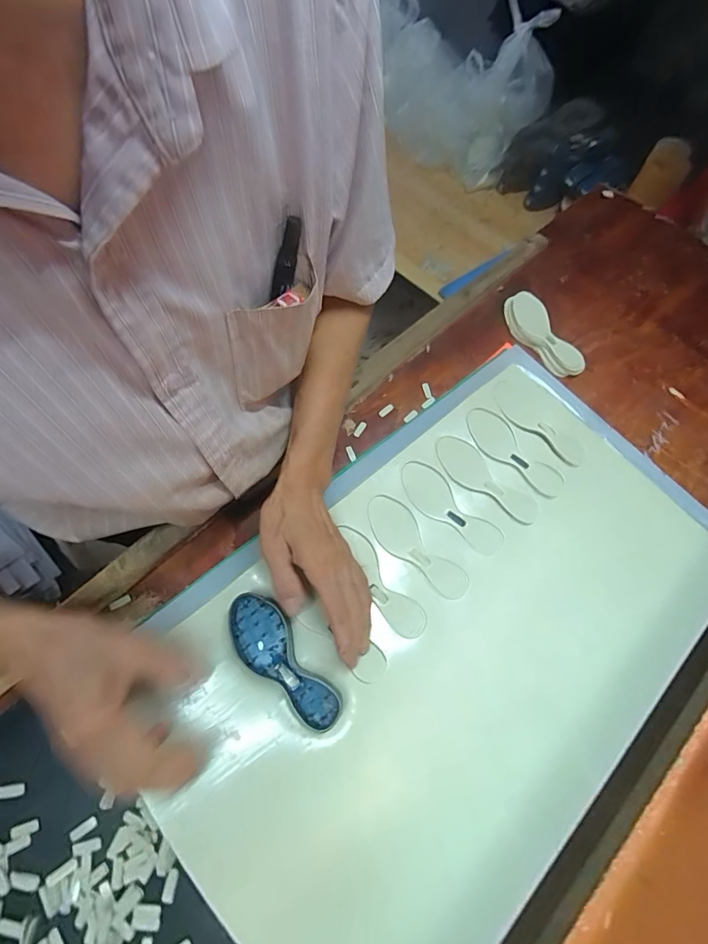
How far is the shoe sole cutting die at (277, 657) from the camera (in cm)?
39.0
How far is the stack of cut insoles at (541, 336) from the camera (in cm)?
60.5
